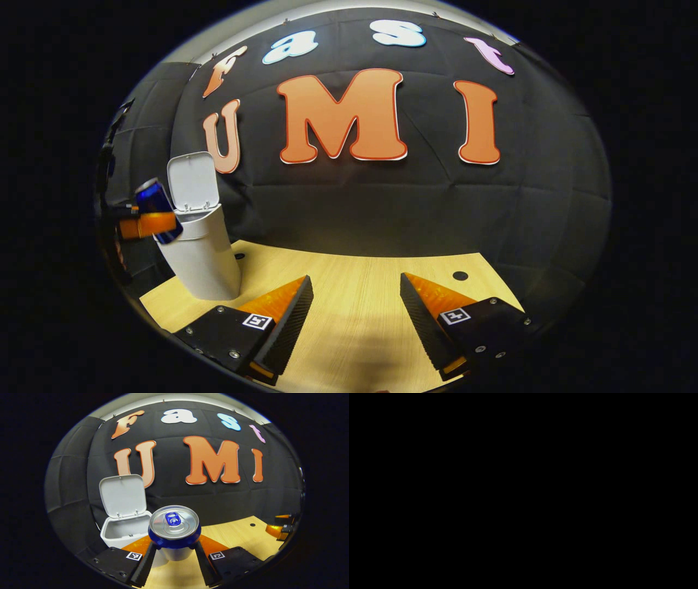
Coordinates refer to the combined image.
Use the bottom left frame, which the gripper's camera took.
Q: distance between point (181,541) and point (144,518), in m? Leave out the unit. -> 0.322
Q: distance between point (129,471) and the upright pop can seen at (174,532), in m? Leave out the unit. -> 0.503
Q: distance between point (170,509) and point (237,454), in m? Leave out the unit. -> 0.567
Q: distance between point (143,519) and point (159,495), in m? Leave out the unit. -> 0.195
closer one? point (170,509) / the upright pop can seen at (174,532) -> upright pop can seen at (174,532)
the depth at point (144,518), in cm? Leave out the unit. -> 36.3
